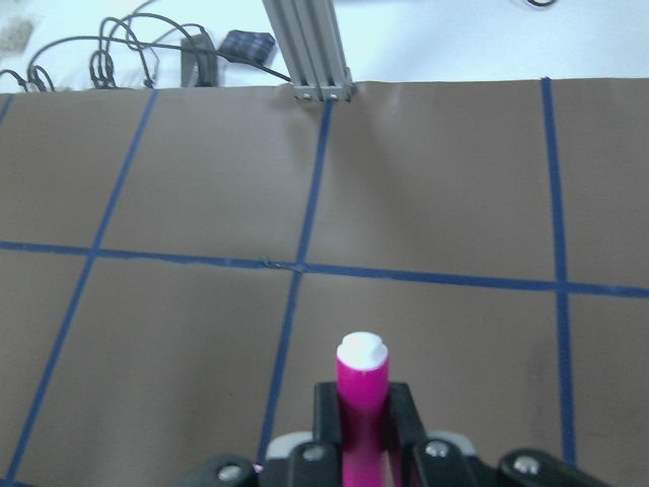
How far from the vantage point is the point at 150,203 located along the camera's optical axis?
21.63 inches

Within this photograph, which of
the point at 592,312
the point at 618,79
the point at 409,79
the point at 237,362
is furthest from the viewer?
the point at 409,79

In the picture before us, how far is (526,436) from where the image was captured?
0.369 metres

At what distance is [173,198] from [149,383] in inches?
8.21

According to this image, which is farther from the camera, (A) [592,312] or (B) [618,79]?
(B) [618,79]

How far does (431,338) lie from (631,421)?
0.162m

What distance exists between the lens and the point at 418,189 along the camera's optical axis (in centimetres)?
48.6

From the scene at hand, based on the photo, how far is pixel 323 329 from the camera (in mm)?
441

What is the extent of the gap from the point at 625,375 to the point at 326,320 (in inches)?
9.95

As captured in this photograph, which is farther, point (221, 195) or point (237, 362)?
point (221, 195)

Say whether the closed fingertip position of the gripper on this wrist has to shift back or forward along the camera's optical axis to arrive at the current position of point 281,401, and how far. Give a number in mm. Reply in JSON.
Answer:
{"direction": "forward", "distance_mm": 260}

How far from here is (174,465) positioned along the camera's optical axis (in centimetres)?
41.5

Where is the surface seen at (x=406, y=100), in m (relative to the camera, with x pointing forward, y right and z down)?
(0.537, 0.087, -0.160)

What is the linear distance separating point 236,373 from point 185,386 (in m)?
0.052

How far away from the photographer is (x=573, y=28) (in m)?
0.583

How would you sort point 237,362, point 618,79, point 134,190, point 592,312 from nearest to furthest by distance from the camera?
point 592,312 < point 237,362 < point 618,79 < point 134,190

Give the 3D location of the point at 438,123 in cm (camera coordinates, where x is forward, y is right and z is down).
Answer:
(51.5, 11.9, -12.9)

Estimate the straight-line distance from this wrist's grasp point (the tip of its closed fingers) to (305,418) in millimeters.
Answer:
269

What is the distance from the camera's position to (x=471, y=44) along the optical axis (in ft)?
1.984

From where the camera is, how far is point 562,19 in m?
0.592

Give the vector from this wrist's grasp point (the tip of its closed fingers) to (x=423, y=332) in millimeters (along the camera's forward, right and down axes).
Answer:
(262, 73, 23)

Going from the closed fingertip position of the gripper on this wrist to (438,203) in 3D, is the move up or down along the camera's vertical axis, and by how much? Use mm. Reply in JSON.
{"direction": "up", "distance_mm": 97}

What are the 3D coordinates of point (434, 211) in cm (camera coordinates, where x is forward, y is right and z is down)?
(47.1, 10.4, -2.9)

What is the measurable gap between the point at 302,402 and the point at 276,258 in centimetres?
14.6

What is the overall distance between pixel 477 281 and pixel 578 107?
8.80 inches

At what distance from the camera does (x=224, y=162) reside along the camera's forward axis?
0.553m

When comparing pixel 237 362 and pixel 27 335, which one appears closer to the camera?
pixel 237 362
